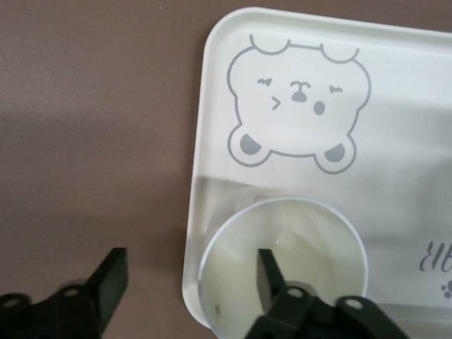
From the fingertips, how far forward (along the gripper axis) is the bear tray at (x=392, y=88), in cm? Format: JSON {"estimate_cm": 5.5}
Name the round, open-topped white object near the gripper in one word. Cup
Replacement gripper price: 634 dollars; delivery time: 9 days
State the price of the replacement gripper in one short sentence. The replacement gripper costs 634 dollars.
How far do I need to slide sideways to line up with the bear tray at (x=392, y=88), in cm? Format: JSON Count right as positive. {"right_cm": 14.0}
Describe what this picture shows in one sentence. A white cup sits on a white tray with a grey upside-down bear face drawn on it, on a brown surface, with black gripper fingers at the bottom edge.
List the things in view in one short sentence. There is a white tray with a bear drawing, a white cup, a brown surface and two black gripper fingers.
